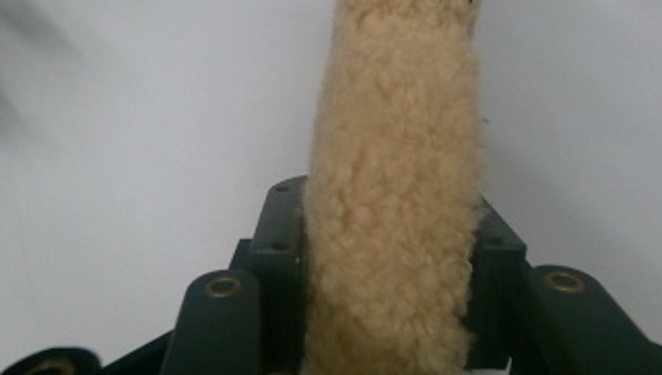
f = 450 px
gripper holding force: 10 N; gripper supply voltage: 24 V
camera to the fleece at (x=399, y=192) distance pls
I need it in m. Close to 0.075 m.
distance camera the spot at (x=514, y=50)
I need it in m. 0.212 m from the camera.
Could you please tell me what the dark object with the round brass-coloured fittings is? A robotic gripper
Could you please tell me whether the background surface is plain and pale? Yes, the background surface is plain and pale.
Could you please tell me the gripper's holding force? The gripper's holding force is 10 N.
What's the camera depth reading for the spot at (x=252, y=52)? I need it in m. 0.235 m, roughly.
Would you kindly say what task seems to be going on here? Gripping a fluffy item
